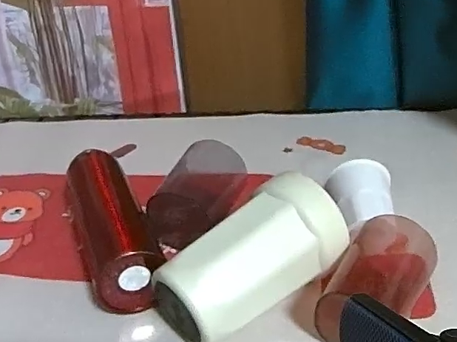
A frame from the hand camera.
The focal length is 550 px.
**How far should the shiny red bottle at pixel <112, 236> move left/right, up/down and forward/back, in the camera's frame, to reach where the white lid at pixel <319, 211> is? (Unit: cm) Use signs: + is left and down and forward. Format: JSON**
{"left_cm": -15, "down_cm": -2, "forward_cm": -5}

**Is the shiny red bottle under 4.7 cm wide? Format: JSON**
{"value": false}

